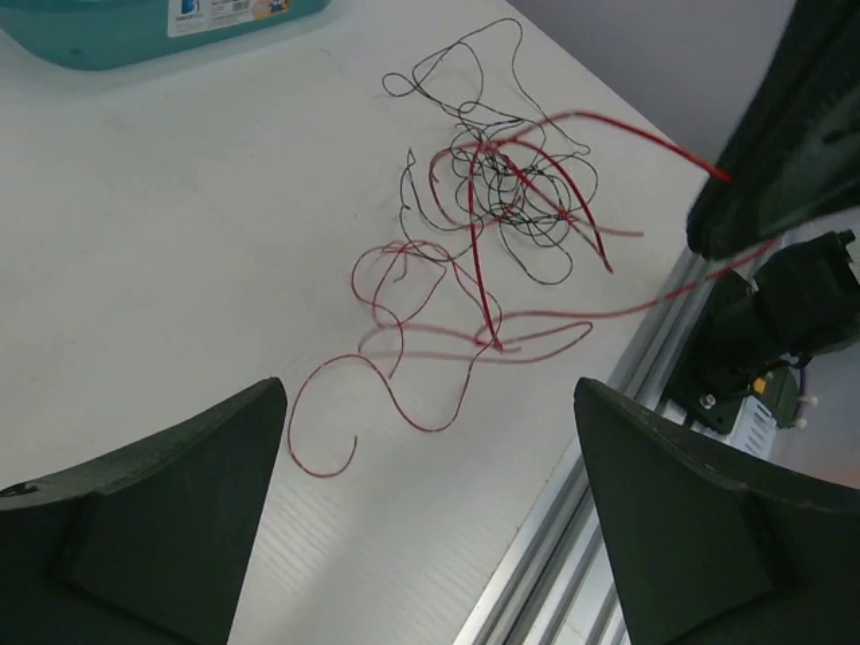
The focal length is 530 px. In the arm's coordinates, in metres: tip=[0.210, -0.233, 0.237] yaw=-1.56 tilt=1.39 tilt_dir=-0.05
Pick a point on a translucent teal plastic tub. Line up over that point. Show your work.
Translucent teal plastic tub: at (82, 34)
Going straight down, the gripper lands at: (320, 515)
Offset right in the picture ≈ -0.213 m
Offset up in the picture ≈ 0.317 m
Picture right, in the arm's axes = (cos(yaw), sin(yaw)) = (cos(-1.56), sin(-1.56)) = (0.011, -1.000)
Picture up, in the arm's axes = (-sin(yaw), cos(yaw)) = (1.000, 0.011)
Move = offset right × picture right + offset up × picture up = -0.213 × (0.011, -1.000) + 0.317 × (1.000, 0.011) = (0.315, 0.216) m
Target = tip + move = (0.210, -0.233) + (0.315, 0.216) = (0.525, -0.017) m
Length of the move = √(0.315² + 0.216²) = 0.382 m
Lined up before moving (within 0.02 m)? 0.382 ≥ 0.02, so no
